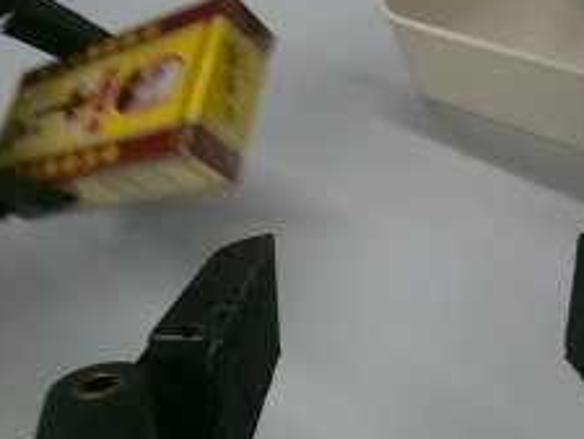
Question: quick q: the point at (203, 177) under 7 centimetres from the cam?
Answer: no

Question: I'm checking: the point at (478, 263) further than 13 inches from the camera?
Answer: no

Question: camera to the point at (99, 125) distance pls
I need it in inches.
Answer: The depth is 7.7 inches.

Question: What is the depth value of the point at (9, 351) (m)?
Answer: 0.258 metres.

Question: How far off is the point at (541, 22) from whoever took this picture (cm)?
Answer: 25.1 centimetres.

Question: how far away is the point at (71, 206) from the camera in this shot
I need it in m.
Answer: 0.208 metres or so.

